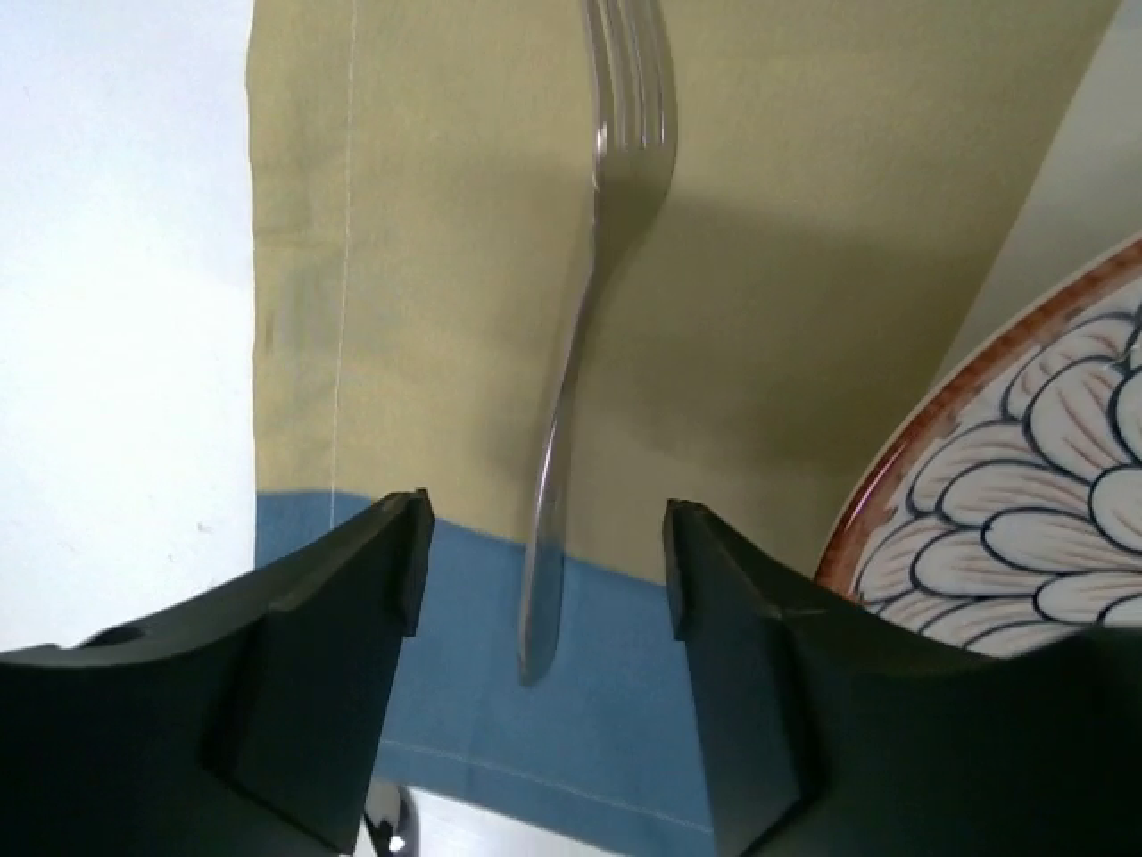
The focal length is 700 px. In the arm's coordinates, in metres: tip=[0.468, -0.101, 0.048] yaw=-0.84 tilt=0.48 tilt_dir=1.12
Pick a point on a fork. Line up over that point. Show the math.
Fork: at (636, 111)
Going straight down, the gripper lands at: (568, 455)
Offset right in the image ≈ 0.014 m
Offset up in the image ≈ 0.077 m
Image right, in the arm's axes = (cos(yaw), sin(yaw)) = (cos(-0.84), sin(-0.84)) = (0.667, -0.745)
Image up, in the arm's axes = (-sin(yaw), cos(yaw)) = (0.745, 0.667)
Move = offset right * image right + offset up * image up = 0.014 * (0.667, -0.745) + 0.077 * (0.745, 0.667) = (0.067, 0.041) m
Target = tip + move = (0.468, -0.101) + (0.067, 0.041) = (0.535, -0.060) m
Distance to move = sqrt(0.067^2 + 0.041^2) = 0.079 m
Lined up before moving (within 0.02 m)? 0.079 >= 0.02, so no
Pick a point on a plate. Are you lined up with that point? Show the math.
Plate: at (989, 534)
Going straight down, the gripper lands at: (568, 455)
Offset right in the image ≈ 0.095 m
Offset up in the image ≈ -0.005 m
Image right, in the arm's axes = (cos(yaw), sin(yaw)) = (cos(-0.84), sin(-0.84)) = (0.667, -0.745)
Image up, in the arm's axes = (-sin(yaw), cos(yaw)) = (0.745, 0.667)
Move = offset right * image right + offset up * image up = 0.095 * (0.667, -0.745) + (-0.005) * (0.745, 0.667) = (0.060, -0.074) m
Target = tip + move = (0.468, -0.101) + (0.060, -0.074) = (0.528, -0.175) m
Distance to move = sqrt(0.060^2 + (-0.074)^2) = 0.095 m
Lined up (within 0.02 m)? 0.095 >= 0.02, so no
